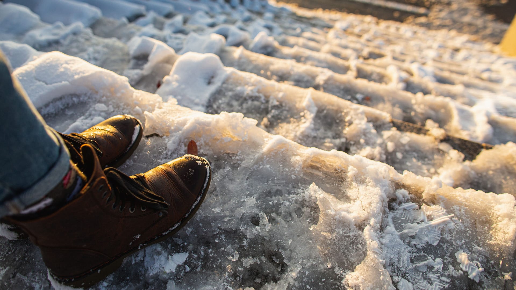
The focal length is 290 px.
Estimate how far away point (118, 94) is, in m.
0.622
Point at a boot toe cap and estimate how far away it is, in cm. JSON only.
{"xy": [193, 173], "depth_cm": 45.8}
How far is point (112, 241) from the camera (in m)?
0.379
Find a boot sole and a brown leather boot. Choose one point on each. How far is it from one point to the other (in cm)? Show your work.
Boot sole: pixel (118, 260), depth ≈ 39.5 cm
Brown leather boot: pixel (116, 217), depth ≈ 37.8 cm
Offset across the image ≈ 6.3 cm
Depth offset = 39.5 − 37.8 = 1.7 cm
Total distance = √(offset across the image² + depth offset²) = √(6.3² + 1.7²) = 6.5 cm
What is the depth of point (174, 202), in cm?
43.4
